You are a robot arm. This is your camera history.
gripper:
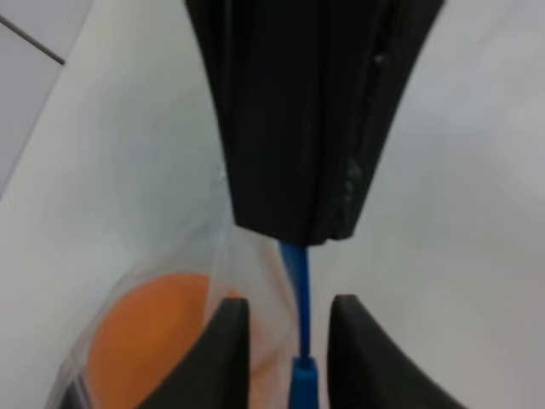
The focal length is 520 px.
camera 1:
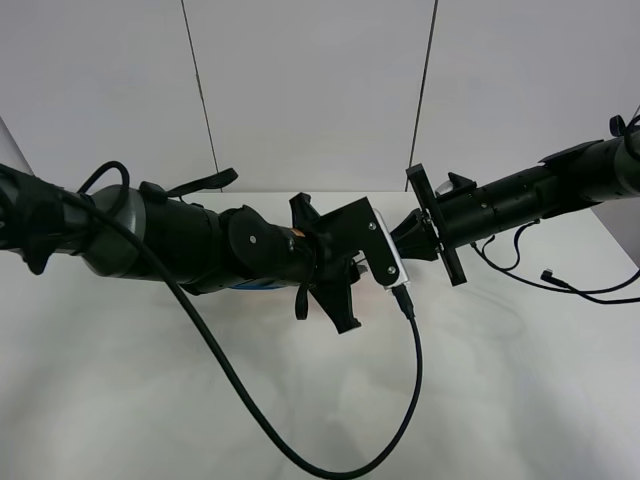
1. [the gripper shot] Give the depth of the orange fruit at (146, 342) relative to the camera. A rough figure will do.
9 inches
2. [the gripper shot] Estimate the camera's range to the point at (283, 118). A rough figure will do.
4 inches
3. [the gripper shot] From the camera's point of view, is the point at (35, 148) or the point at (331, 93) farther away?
The point at (35, 148)
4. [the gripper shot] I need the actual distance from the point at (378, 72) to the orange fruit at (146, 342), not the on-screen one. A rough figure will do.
7 inches
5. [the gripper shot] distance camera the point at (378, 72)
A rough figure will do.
4 inches
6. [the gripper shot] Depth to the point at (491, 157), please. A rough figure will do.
10 inches
